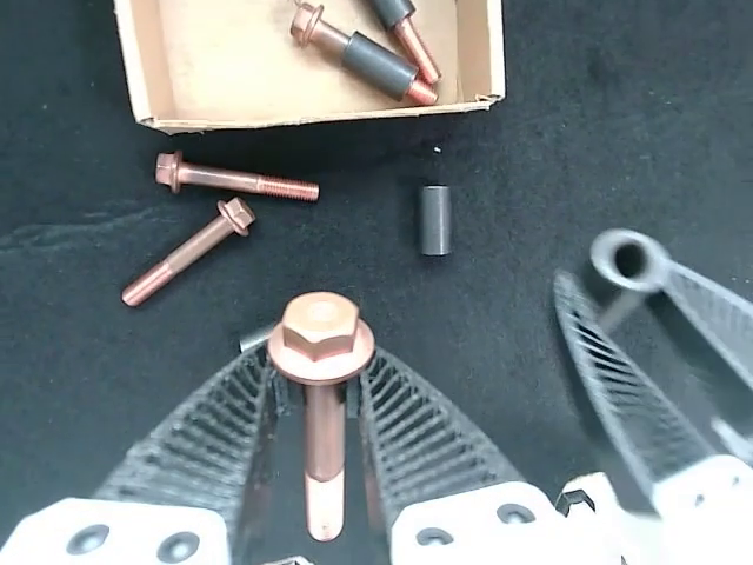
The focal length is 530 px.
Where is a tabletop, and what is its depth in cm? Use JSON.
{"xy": [611, 106], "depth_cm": 26.8}
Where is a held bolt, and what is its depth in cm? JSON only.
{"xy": [317, 446], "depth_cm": 12.9}
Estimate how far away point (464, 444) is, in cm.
9.3
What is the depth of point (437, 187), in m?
0.26
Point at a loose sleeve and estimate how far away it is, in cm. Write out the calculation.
Pixel: (435, 220)
Endpoints: (434, 185), (434, 256)
Apparent size = 256 − 185 = 71 px
Real size ≈ 3.4 cm
Depth = focal length × real size ÷ apparent size = 530 × 3.4 ÷ 71 = 25.4 cm
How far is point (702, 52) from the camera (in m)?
0.27
